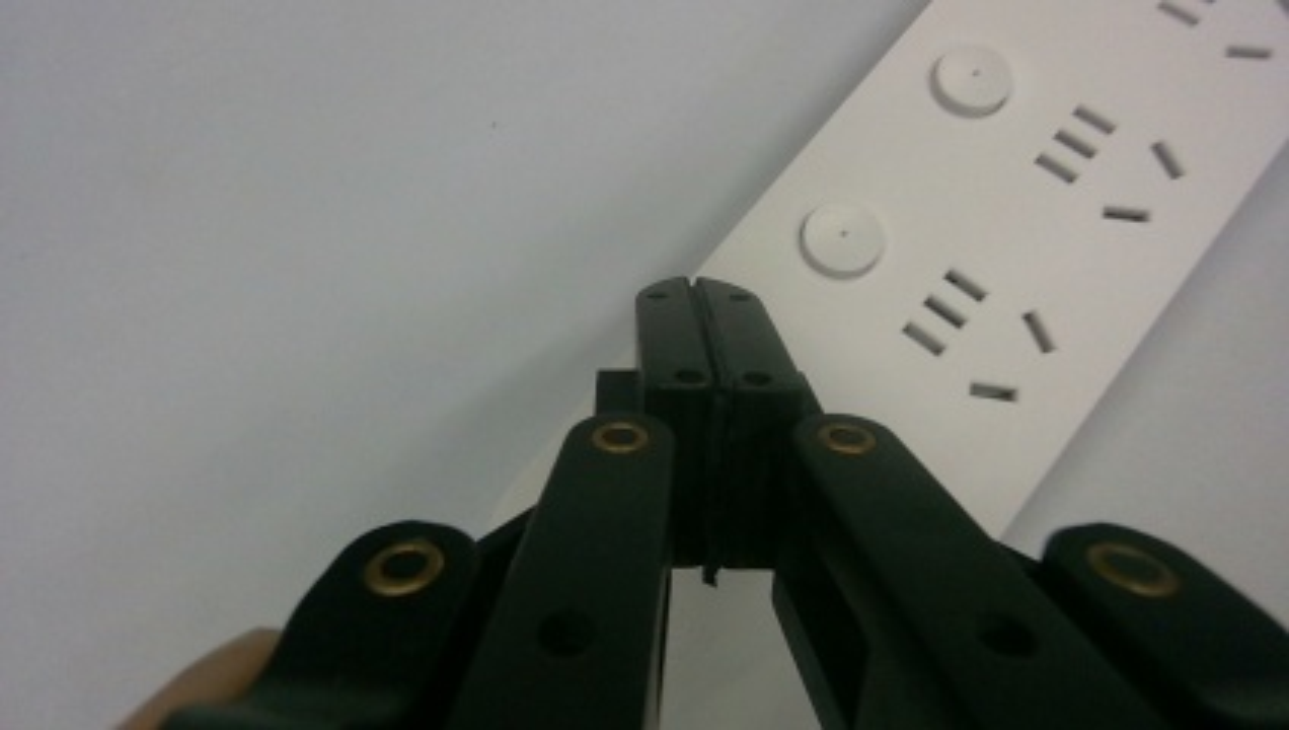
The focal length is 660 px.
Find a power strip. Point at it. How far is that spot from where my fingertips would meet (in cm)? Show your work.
Where the fingertips would meet: pixel (703, 377), depth: about 11.2 cm
Power strip: pixel (974, 238), depth: about 12.3 cm
Ahead = object depth - fingertip depth = 12.3 - 11.2 = 1.1 cm
Right of the fingertips: about 5.2 cm
Down from the fingertips: about -2.6 cm
Total distance = sqrt(ahead^2 + right^2 + down^2) = sqrt(1.1^2 + 5.2^2 + (-2.6)^2) = 5.9 cm
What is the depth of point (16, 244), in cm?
17.8
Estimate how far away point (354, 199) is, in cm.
17.3
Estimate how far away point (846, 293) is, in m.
0.122
